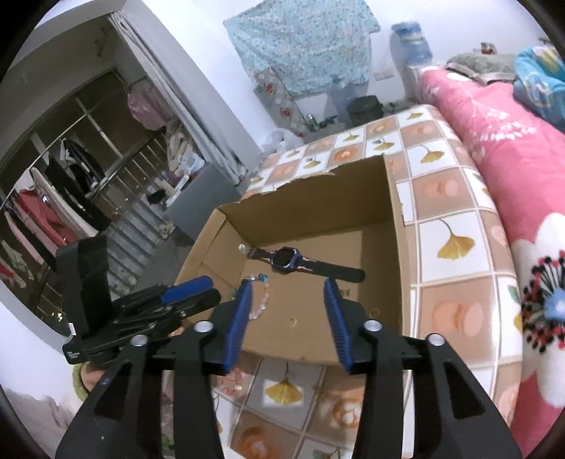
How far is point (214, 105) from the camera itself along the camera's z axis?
1486mm

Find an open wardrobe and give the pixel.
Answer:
[71,170]

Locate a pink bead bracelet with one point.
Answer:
(230, 381)

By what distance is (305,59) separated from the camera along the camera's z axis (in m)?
1.49

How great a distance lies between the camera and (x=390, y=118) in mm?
483

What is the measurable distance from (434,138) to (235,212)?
0.41 metres

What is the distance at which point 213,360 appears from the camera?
0.205 feet

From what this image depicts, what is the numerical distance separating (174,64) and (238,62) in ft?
2.20

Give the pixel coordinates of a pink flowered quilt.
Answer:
[494, 117]

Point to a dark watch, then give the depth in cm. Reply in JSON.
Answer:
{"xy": [286, 260], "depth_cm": 33.7}

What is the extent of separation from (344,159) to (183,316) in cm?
45.6

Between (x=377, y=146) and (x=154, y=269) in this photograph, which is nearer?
(x=377, y=146)

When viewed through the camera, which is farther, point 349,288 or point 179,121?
point 179,121

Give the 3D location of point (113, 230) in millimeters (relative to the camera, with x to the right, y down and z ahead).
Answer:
(-1922, -17, 1811)

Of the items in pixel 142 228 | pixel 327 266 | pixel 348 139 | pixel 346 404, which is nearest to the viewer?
pixel 346 404

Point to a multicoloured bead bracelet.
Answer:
[263,300]

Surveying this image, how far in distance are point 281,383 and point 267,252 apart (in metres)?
0.23

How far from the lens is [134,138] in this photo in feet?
6.54

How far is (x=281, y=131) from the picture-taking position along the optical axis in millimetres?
1797

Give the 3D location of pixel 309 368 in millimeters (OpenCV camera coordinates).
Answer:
(25, 162, 221)

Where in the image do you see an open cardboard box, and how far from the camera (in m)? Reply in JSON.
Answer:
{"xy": [311, 208], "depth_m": 0.318}

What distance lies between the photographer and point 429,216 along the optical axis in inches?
10.16

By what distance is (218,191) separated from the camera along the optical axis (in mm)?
1630
